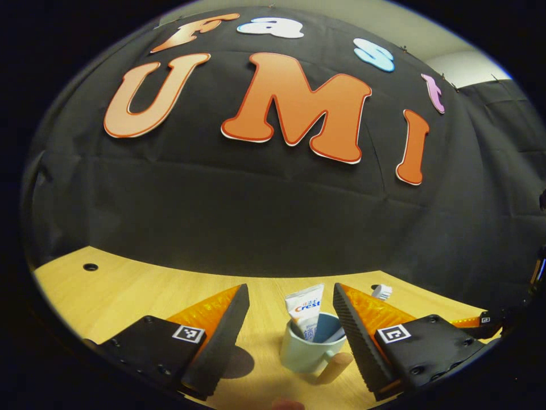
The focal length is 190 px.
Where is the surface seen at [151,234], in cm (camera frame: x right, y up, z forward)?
(-32.9, -8.7, 40.4)

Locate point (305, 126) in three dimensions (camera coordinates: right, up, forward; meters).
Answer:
(0.076, 0.224, 0.410)

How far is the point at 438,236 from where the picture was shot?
0.578m

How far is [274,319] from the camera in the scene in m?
0.321

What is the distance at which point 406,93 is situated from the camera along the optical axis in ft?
1.431

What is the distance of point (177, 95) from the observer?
0.335 metres

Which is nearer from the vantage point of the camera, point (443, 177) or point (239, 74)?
point (239, 74)

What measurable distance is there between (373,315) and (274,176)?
0.388 meters

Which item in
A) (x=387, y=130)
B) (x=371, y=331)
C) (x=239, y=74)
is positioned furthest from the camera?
(x=387, y=130)

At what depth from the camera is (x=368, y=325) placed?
7.0 centimetres

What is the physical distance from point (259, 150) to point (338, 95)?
0.979 feet

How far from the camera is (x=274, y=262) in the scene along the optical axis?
1.598 ft

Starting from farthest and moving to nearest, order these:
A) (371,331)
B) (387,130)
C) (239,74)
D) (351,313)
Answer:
(387,130) → (239,74) → (351,313) → (371,331)

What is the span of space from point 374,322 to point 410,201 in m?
0.629

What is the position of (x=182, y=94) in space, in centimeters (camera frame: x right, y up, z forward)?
(-24.0, 31.6, 34.0)

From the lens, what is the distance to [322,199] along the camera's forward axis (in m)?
0.465

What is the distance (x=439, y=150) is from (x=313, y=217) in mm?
685

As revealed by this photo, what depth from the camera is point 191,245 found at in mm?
433

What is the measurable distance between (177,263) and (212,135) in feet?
1.297

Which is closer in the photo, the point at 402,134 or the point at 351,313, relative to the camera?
the point at 351,313

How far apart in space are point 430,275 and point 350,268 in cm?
49.7

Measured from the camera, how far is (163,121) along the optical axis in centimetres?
34.7
